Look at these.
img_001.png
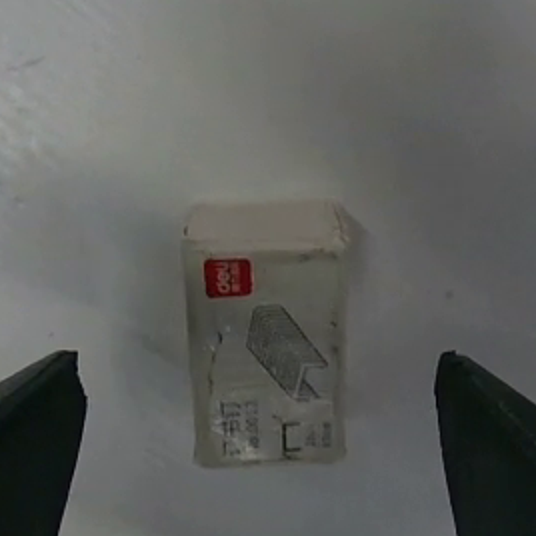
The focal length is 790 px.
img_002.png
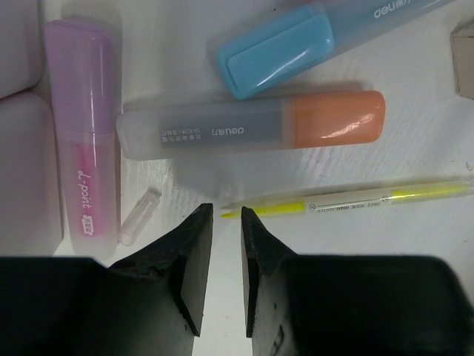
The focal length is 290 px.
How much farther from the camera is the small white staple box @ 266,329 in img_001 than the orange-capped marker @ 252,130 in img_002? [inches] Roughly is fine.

1 inch

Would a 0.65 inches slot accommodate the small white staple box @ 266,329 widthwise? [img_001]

no

